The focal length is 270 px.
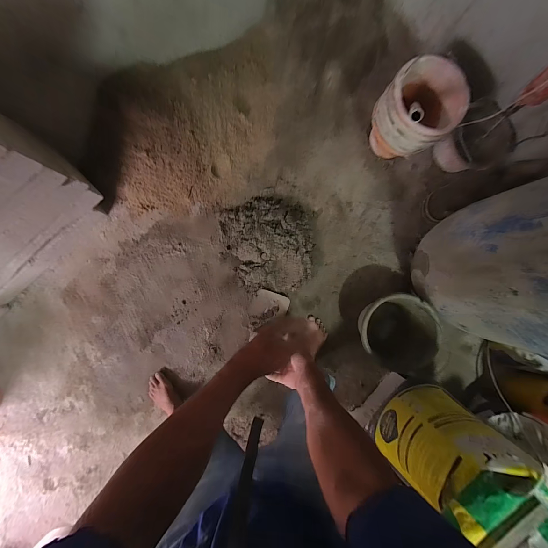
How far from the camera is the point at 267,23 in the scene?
1.121 metres

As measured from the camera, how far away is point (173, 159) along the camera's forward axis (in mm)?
1026

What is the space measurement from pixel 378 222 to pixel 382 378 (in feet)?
2.190

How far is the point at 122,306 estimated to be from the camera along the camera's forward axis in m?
1.101

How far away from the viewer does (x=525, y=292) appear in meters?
0.592

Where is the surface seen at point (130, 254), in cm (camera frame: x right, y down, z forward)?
(-59.4, -8.0, 109.9)

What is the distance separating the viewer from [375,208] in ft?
3.776

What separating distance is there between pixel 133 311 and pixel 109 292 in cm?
12.6

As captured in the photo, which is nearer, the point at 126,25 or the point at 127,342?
the point at 126,25

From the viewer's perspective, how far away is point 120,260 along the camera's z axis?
1.098 m

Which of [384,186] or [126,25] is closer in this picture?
[126,25]

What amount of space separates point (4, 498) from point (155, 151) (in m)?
1.507

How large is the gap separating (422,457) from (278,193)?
998 millimetres

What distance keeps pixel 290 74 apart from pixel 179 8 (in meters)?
0.459

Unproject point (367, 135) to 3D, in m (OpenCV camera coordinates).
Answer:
(0.398, -0.592, 1.136)

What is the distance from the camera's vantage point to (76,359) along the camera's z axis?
1.089 metres

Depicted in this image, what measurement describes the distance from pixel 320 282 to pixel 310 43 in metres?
1.029

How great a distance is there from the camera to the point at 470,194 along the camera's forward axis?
1132 millimetres

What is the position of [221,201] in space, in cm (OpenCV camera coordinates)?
(-21.7, -30.1, 110.7)

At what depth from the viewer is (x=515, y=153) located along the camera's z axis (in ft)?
3.326
